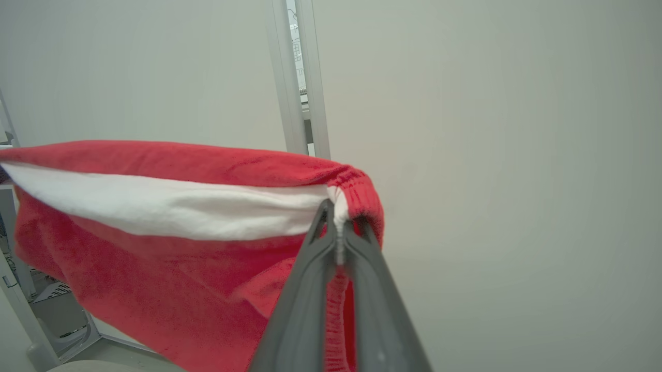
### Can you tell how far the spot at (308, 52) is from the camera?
0.44 meters.

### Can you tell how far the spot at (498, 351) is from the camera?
0.46 meters.

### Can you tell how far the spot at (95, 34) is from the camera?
0.56 meters.

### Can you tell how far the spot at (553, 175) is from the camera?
0.37 meters.

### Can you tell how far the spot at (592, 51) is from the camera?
0.33 meters.

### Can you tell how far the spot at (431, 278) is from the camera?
0.46 meters.

